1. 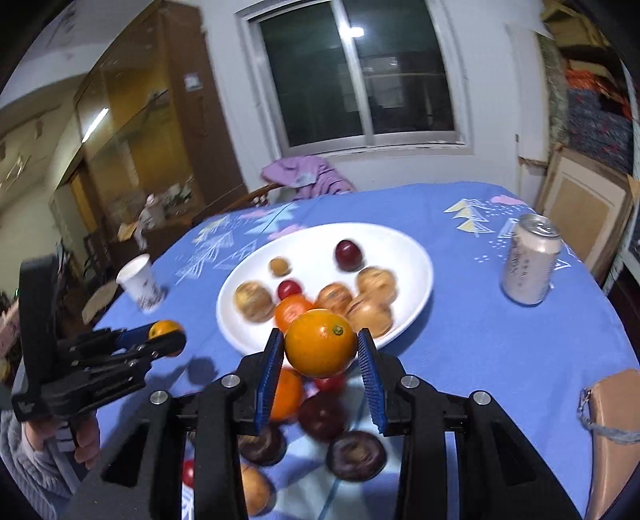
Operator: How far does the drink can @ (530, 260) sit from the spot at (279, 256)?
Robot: 33.8 centimetres
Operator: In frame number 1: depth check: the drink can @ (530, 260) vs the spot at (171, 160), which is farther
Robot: the spot at (171, 160)
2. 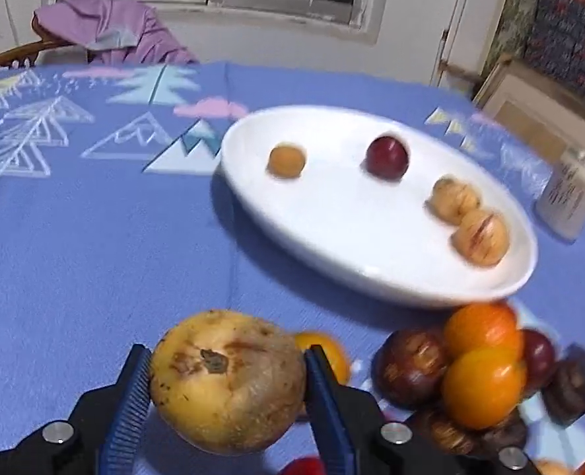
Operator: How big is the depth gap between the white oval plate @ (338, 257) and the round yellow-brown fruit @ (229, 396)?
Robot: 10.8 centimetres
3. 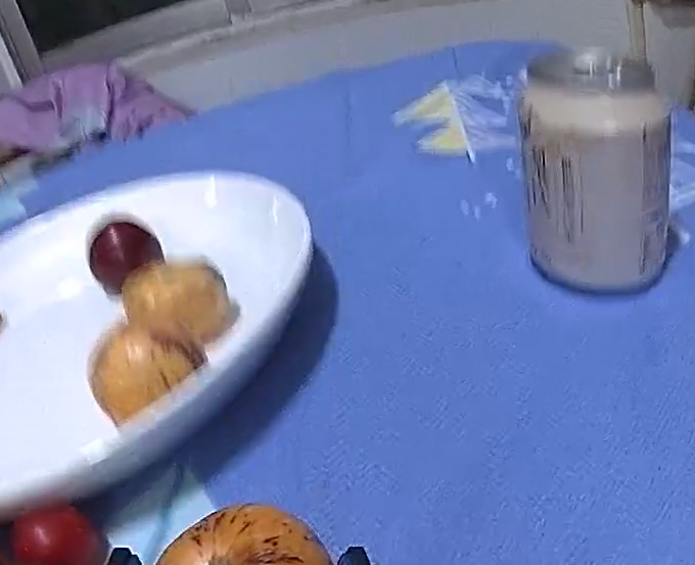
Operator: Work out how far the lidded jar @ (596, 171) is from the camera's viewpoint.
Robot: 22.4 centimetres
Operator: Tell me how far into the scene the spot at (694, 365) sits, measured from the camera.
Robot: 20.8 centimetres
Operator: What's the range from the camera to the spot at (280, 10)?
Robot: 135.2 centimetres
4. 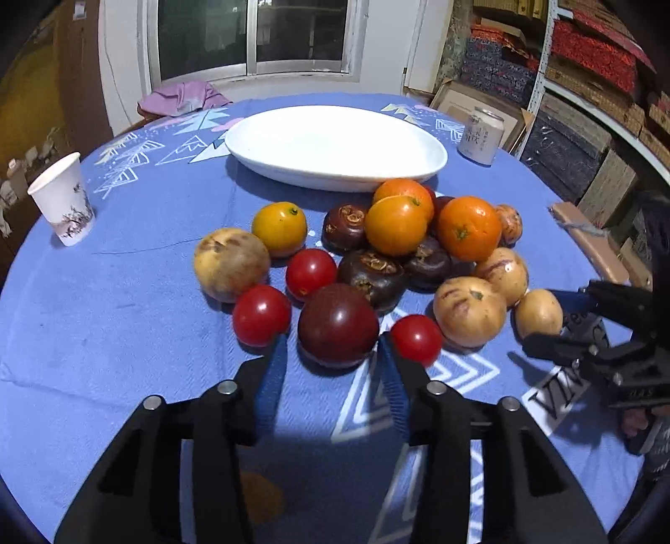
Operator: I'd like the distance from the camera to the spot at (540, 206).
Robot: 28.1 centimetres
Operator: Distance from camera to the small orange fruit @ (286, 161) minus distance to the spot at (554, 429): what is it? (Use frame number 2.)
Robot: 11.5 centimetres
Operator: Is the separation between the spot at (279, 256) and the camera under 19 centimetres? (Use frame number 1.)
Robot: no
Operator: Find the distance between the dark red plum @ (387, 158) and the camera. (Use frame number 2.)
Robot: 34.0 centimetres
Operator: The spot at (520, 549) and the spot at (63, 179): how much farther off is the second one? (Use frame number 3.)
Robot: 37.1 centimetres
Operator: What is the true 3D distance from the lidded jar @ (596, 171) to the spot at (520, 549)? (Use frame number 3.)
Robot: 13.9 centimetres
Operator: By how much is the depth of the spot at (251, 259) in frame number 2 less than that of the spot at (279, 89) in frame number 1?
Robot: 95.7 centimetres
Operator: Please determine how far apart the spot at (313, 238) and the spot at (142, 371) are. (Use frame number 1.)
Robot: 30.9 centimetres
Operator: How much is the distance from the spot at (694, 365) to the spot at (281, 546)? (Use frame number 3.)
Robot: 17.7 centimetres
